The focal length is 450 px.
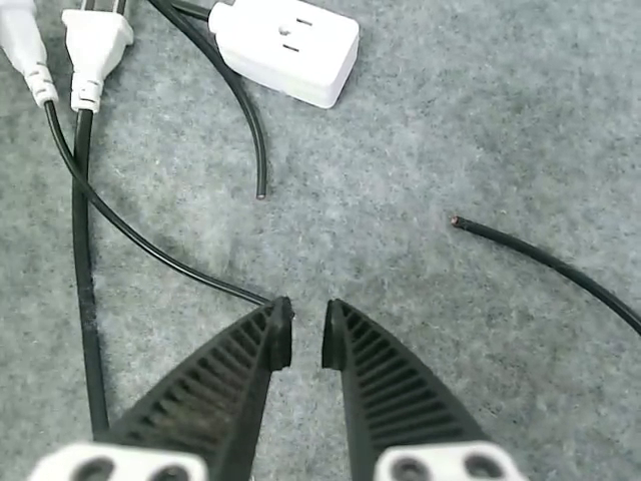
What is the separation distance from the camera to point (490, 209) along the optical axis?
0.591 ft

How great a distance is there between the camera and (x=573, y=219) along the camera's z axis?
18.0 centimetres

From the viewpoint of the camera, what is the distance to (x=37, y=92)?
0.565 ft

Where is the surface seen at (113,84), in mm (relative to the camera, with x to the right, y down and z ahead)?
(-82, -61, 185)

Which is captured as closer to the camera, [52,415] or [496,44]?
[52,415]

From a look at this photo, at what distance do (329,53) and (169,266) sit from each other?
98 millimetres

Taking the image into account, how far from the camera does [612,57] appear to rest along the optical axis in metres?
0.192

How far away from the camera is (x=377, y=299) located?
0.173 m

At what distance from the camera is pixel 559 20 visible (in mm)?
195

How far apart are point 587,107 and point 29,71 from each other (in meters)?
0.221

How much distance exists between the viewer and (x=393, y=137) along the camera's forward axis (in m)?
0.184

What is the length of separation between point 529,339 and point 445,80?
108mm

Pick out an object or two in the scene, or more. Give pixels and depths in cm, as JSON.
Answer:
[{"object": "plugs", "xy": [95, 39], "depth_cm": 17.7}]

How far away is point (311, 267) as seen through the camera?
17.5 cm

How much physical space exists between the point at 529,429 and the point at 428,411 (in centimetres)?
10.4

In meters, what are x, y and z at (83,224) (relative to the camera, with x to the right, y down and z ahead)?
(-0.087, -0.004, 0.172)
